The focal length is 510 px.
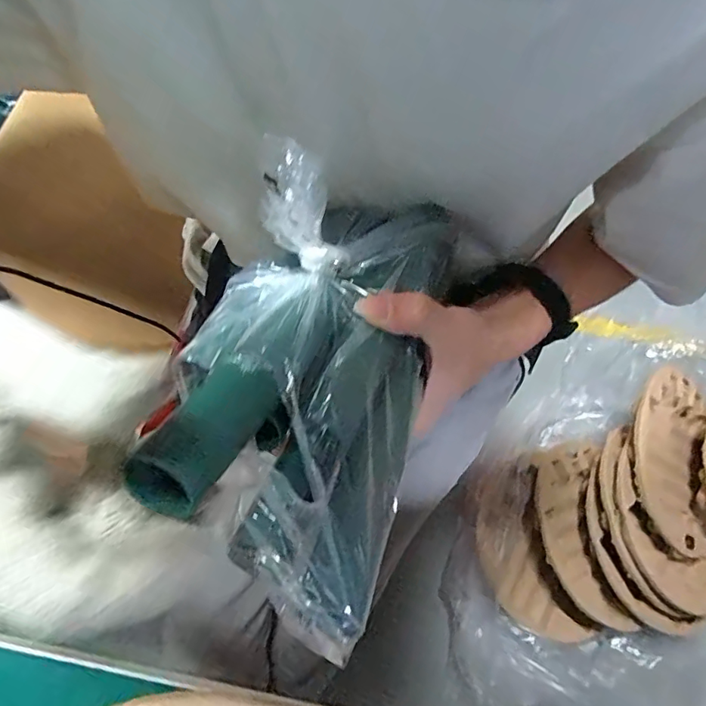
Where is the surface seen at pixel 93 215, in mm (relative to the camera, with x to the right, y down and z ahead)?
(-222, -117, 437)

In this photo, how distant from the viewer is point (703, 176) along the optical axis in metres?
0.284

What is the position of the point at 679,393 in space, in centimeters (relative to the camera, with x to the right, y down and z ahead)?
(58.6, 7.3, 91.7)

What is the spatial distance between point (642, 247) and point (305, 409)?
246 millimetres

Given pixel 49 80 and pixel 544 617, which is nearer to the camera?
pixel 49 80

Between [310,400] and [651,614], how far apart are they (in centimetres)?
85.9

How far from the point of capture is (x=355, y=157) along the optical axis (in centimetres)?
29.8

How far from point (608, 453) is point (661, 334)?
351 millimetres

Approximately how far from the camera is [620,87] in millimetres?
224

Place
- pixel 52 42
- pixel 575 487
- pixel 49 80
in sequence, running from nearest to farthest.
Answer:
pixel 52 42 < pixel 49 80 < pixel 575 487

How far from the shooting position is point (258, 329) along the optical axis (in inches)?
9.52

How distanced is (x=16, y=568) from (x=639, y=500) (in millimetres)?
862

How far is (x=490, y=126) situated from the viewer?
0.253 meters

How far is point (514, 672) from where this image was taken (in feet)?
2.675

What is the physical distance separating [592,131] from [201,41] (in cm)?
19.4

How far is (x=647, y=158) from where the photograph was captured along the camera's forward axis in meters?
0.288

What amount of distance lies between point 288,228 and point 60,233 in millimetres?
261

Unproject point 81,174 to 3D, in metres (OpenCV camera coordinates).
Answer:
(-0.227, -0.149, 0.428)

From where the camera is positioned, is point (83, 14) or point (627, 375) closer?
point (83, 14)

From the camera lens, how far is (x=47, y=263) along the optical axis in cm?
41.0

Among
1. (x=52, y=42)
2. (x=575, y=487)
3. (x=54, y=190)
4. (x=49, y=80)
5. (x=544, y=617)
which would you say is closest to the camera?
(x=52, y=42)

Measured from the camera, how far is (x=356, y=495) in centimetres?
21.3

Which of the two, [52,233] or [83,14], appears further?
[52,233]
